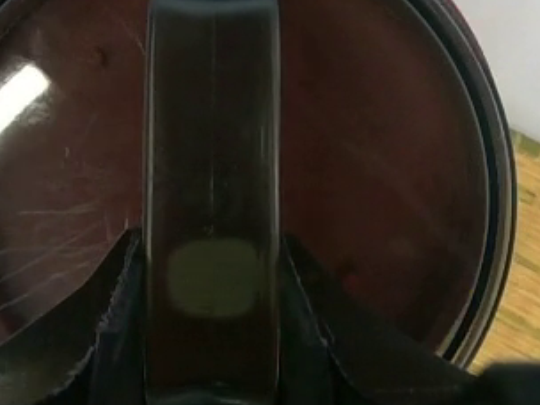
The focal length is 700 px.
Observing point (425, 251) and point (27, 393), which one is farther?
point (425, 251)

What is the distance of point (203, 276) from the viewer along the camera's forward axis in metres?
0.118

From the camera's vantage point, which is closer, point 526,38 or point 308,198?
point 308,198

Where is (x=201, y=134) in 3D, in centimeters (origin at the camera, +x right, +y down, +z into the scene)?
(-1.2, -1.2, 12.0)

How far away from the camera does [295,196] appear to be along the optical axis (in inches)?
6.36

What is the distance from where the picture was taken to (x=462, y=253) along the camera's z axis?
0.168 meters

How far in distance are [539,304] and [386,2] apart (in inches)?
12.08

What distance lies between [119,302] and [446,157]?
94 millimetres

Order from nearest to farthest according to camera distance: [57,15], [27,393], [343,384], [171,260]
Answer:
[27,393]
[343,384]
[171,260]
[57,15]

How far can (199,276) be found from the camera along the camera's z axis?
118 millimetres

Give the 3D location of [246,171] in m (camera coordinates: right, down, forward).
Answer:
(-0.004, -0.005, 0.120)

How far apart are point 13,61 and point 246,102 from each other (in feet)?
0.221

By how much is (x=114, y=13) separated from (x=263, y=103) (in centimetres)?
5.6

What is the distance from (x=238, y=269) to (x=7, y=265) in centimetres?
7.1

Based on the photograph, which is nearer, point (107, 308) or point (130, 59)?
point (107, 308)

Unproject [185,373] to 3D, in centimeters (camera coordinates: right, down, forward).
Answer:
(-1.4, 2.8, 11.7)

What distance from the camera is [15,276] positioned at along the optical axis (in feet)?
0.529

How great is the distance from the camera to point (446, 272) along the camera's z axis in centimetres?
16.8

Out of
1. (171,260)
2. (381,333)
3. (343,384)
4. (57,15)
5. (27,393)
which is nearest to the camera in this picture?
(27,393)

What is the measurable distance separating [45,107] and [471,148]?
0.328 ft

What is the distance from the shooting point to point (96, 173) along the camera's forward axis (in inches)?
6.27

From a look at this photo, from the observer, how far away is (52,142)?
15.8 cm

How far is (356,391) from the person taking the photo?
0.227 feet
